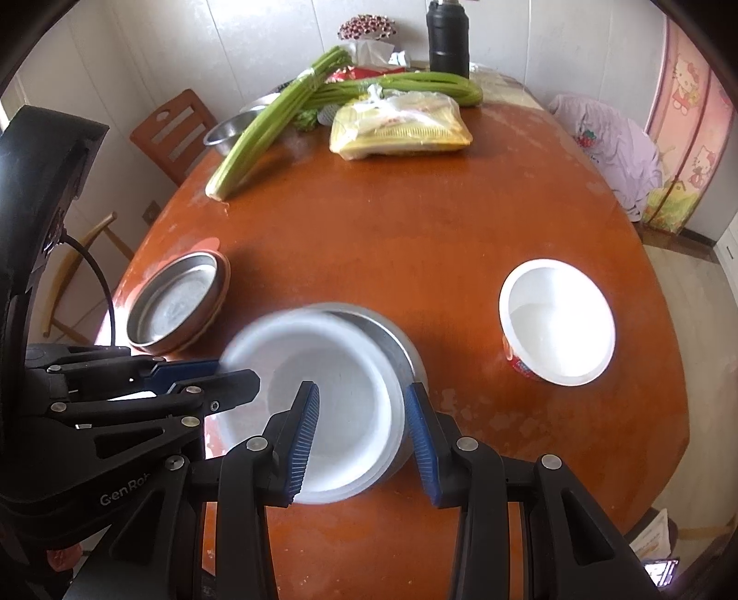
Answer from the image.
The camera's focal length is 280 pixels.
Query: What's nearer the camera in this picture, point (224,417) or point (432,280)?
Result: point (224,417)
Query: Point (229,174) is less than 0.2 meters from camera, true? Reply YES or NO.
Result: NO
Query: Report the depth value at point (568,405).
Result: 0.193 meters
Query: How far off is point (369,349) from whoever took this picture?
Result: 0.140 meters
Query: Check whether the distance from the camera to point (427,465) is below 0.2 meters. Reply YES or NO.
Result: YES
